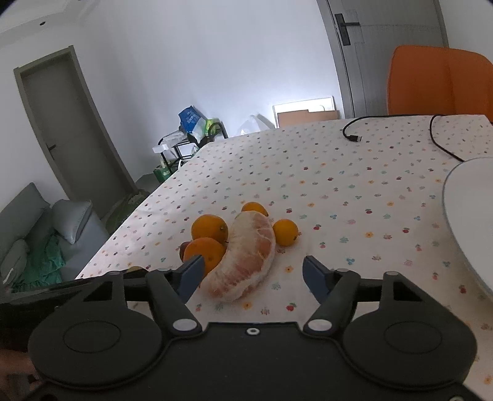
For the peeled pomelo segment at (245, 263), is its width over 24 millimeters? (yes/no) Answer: Yes.
